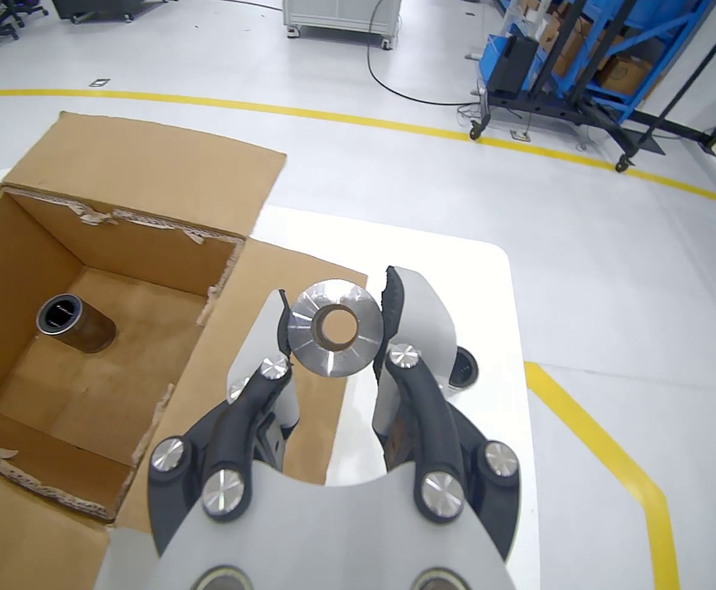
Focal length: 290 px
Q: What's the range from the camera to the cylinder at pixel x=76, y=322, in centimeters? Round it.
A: 29 centimeters
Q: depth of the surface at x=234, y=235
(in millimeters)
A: 271 millimeters
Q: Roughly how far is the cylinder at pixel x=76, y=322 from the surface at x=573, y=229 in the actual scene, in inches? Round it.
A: 74 inches
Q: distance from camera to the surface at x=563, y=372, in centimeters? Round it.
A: 105 centimeters
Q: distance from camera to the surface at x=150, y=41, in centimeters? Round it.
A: 222 centimeters
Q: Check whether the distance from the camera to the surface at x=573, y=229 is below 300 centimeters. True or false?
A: true
